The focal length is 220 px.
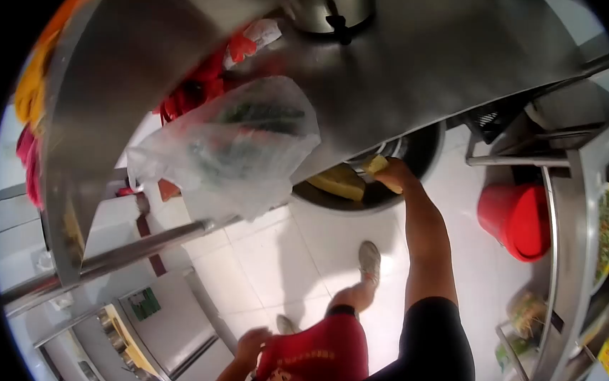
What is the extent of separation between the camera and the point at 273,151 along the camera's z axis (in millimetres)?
351

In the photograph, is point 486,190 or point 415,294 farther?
point 486,190

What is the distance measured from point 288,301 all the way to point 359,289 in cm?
71.7

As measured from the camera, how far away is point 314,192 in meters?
0.855

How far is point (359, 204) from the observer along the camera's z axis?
781mm

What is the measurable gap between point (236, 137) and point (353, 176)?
54.9 centimetres

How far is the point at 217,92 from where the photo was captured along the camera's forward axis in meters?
0.475

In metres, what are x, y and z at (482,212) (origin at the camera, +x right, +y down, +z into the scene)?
(0.848, 0.086, 0.793)

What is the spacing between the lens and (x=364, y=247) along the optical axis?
1.029 m

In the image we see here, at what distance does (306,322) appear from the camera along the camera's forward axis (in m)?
1.205

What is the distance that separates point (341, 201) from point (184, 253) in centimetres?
137.0

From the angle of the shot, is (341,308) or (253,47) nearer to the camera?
(253,47)

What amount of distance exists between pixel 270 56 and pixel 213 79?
0.513 feet

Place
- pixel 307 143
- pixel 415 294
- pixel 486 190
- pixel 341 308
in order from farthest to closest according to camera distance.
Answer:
pixel 486 190, pixel 341 308, pixel 307 143, pixel 415 294

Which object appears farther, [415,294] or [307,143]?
[307,143]

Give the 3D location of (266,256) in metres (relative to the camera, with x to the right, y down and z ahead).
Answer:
(-0.229, 0.388, 1.245)

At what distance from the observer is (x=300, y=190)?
2.912 ft

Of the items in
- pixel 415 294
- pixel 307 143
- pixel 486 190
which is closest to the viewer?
pixel 415 294

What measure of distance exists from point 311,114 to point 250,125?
4.66 inches

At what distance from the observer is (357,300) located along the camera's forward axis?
635 millimetres

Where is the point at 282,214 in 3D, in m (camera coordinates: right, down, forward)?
(-0.118, 0.126, 1.171)

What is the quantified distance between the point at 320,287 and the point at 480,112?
4.010 ft

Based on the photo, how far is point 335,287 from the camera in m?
1.145
